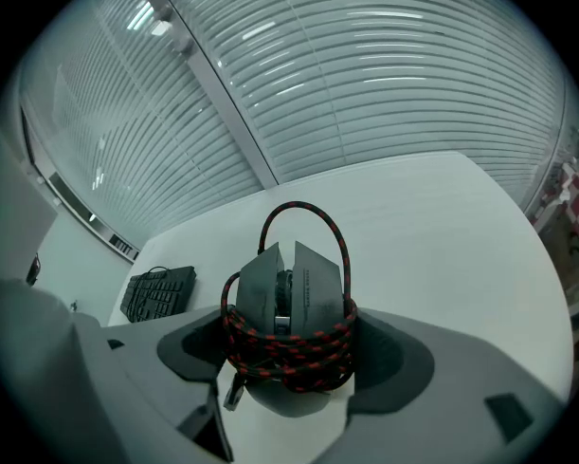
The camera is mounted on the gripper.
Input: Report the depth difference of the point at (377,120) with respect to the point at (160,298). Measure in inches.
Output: 1.3 inches.
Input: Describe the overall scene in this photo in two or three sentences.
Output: A gripper is reaching over a white table in what looks like an office, with a grey object wrapped in black and red patterned cord between its jaws. A dark keyboard lies off to the left. Behind the table are glass panels with pale horizontal blinds.
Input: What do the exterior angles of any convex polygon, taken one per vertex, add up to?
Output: They always add up to 360 degrees.
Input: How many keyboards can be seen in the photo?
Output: Just one
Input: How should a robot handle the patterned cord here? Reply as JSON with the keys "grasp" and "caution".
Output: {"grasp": "pinch the raised loop at the top gently", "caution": "lift slowly so the coils do not snag or tighten"}
